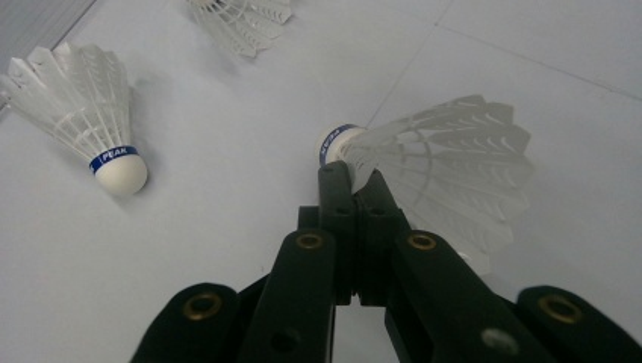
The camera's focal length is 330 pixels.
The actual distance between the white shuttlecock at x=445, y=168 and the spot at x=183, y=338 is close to 10.7 centimetres.
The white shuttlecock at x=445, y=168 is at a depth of 12.7 centimetres.
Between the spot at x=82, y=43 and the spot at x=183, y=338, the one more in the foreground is the spot at x=183, y=338.
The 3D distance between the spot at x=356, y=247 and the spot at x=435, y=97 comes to 12.0 centimetres.
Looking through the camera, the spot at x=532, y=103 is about 16.2 centimetres away.
